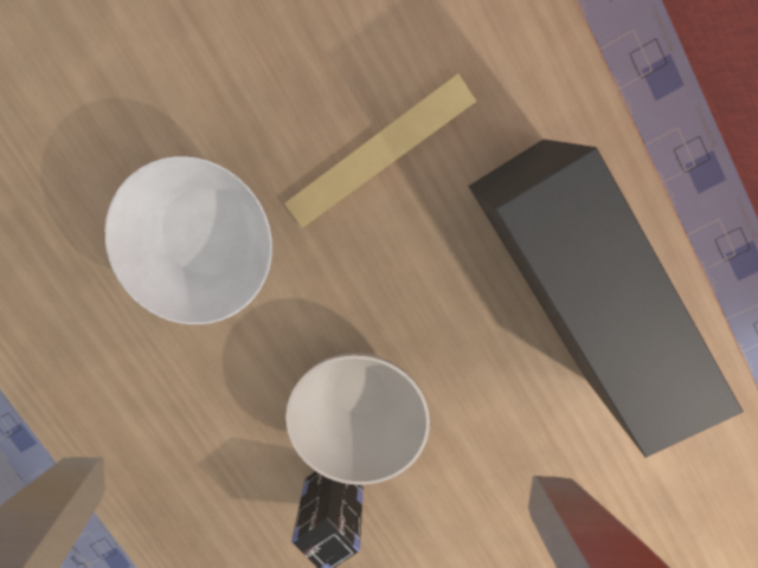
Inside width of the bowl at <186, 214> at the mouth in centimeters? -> Around 11.3 centimetres.
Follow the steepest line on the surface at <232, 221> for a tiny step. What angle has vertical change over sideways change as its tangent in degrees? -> Around 0°.
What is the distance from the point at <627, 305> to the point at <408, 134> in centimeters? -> Around 17.7 centimetres.
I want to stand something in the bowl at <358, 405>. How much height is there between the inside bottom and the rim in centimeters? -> Around 5.0 centimetres.
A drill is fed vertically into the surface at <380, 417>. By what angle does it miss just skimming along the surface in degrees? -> Around 40°.
